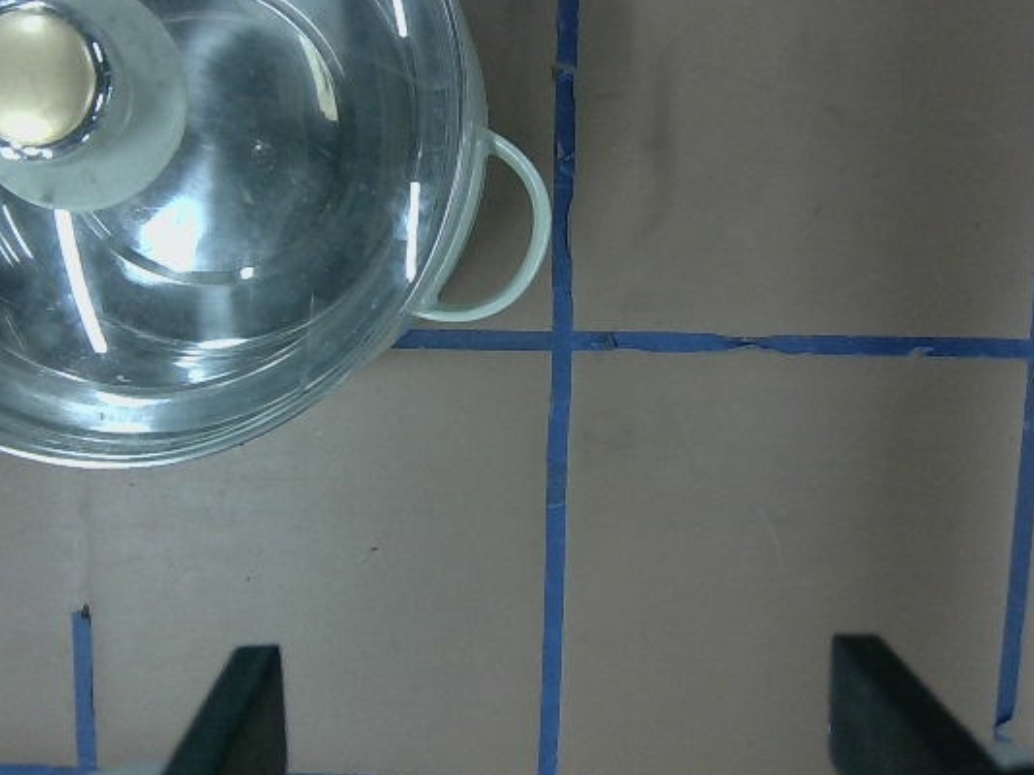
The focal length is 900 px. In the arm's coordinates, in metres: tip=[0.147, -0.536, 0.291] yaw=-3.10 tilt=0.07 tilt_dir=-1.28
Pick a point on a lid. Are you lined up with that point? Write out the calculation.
Lid: pixel (173, 105)
Where the gripper would land: (520, 421)
Error right in the picture ~ -0.107 m
Error up in the picture ~ 0.125 m
Picture right, in the arm's axes = (cos(yaw), sin(yaw)) = (cos(-3.10), sin(-3.10)) = (-0.999, -0.042)
Picture up, in the arm's axes = (-sin(yaw), cos(yaw)) = (0.042, -0.999)
Move = error right * picture right + error up * picture up = -0.107 * (-0.999, -0.042) + 0.125 * (0.042, -0.999) = (0.112, -0.120) m
Goal = tip + move = (0.147, -0.536) + (0.112, -0.120) = (0.259, -0.656) m
Length of the move = sqrt(0.112**2 + (-0.120)**2) = 0.164 m
Lined up (within 0.02 m)? 0.164 >= 0.02, so no
